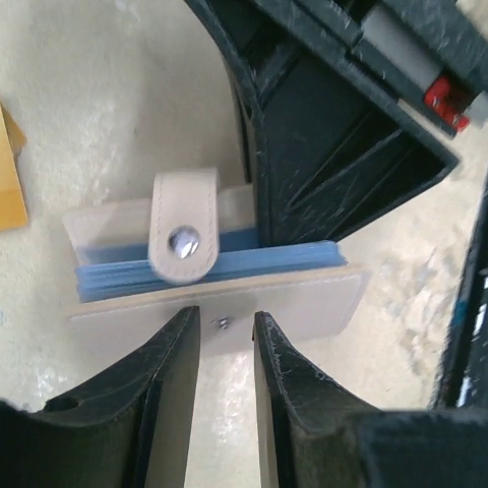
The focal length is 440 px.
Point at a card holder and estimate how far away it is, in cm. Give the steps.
Location: (238, 279)
Edges: (76, 276), (339, 247)
Apparent span = sqrt((339 - 76)^2 + (276 - 247)^2) = 265 px
Actual span ≈ 9.3 cm
Depth = focal length * actual span / apparent span = 440 * 9.3 / 265 = 15.4 cm
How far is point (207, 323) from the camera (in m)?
0.158
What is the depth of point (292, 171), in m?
0.144
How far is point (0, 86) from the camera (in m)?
0.187
